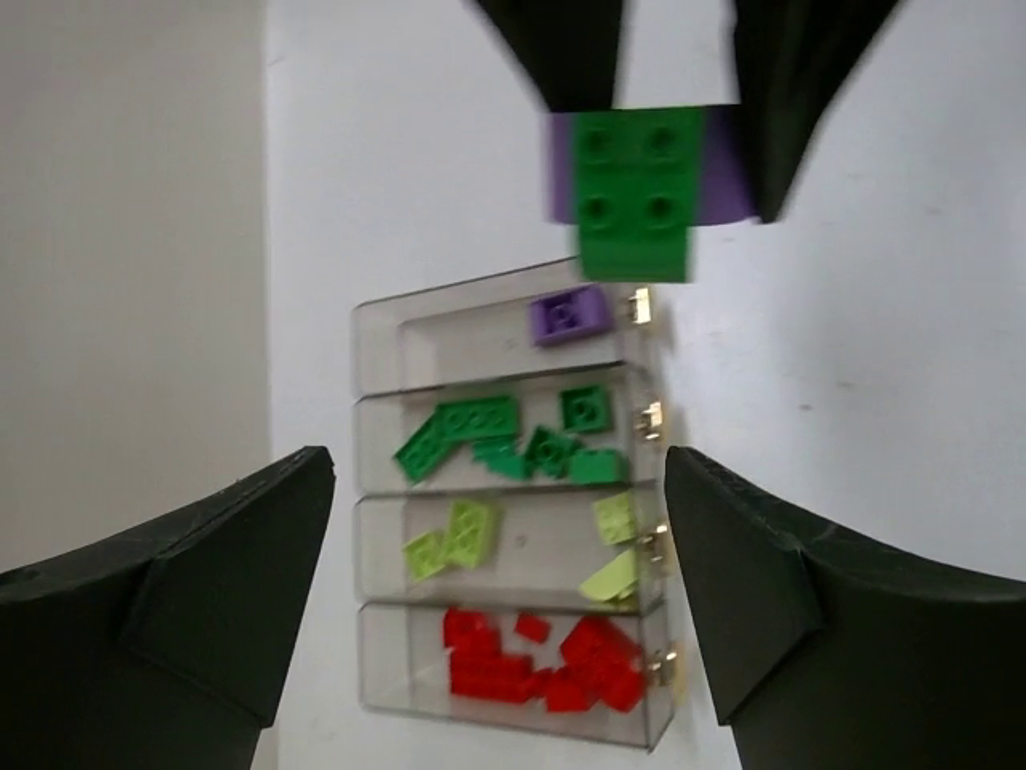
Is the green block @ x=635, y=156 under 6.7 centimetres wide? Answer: yes
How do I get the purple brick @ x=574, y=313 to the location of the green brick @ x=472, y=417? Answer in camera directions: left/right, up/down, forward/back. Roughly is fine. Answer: left: 8 centimetres, down: 8 centimetres, forward: 3 centimetres
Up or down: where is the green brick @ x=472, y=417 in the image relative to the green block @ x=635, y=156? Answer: down
